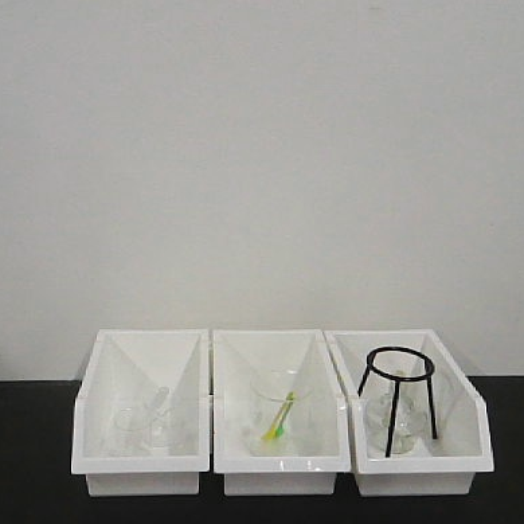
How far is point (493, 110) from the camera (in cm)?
87.6
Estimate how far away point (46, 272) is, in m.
0.94
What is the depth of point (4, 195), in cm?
90.3
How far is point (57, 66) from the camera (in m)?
0.84
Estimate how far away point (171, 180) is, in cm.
90.0
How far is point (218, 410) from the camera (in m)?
0.76
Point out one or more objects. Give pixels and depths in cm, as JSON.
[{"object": "glass beaker in middle bin", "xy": [277, 402], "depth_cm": 94.3}, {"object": "yellow green dropper", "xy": [276, 431], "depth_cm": 86.0}, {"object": "glass flask in right bin", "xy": [413, 438], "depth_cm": 87.1}, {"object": "black wire tripod stand", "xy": [371, 370], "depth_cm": 92.9}, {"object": "glassware in left bin", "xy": [148, 430], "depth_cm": 88.0}]
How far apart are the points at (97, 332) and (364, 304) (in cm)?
39.9
